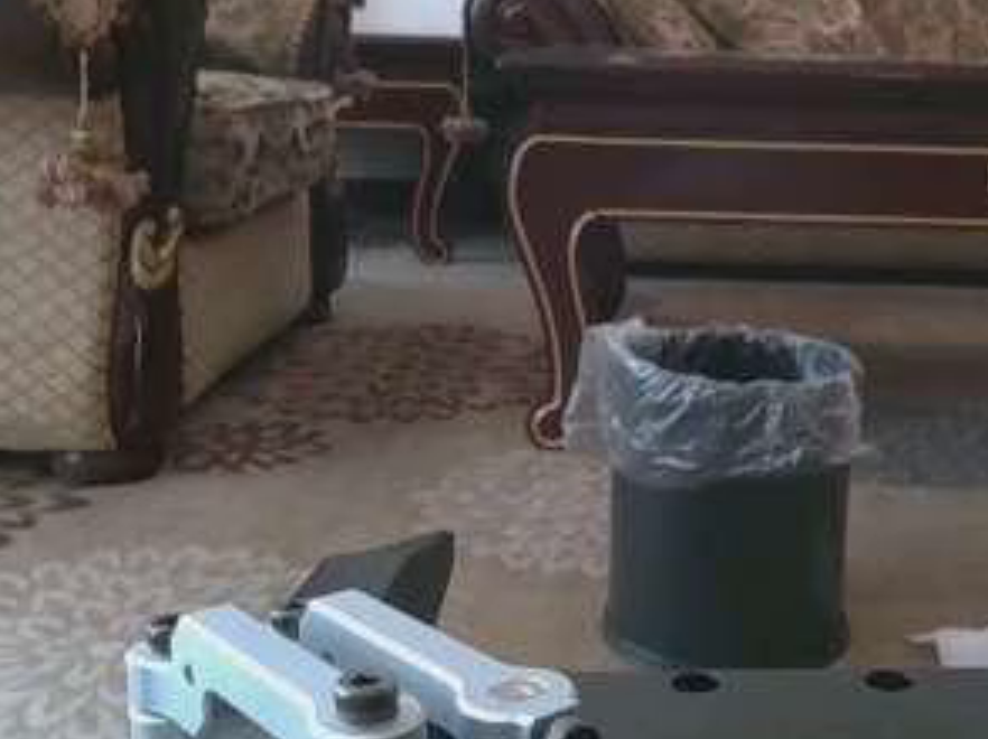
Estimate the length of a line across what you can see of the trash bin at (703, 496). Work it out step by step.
Actual size ~ 20.0 cm
Edges: (613, 493), (845, 501)
Apparent size = sqrt((845 - 613)**2 + (501 - 493)**2) = 232 px
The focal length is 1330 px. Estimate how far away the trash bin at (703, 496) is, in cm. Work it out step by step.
Depth = focal length * actual size / apparent size = 1330 * 20.0 / 232 = 114.7 cm
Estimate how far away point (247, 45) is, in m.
2.15
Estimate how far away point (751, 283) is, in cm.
290.0
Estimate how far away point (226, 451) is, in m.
1.69
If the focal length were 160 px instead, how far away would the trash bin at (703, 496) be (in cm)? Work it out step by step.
Depth = focal length * actual size / apparent size = 160 * 20.0 / 232 = 13.8 cm
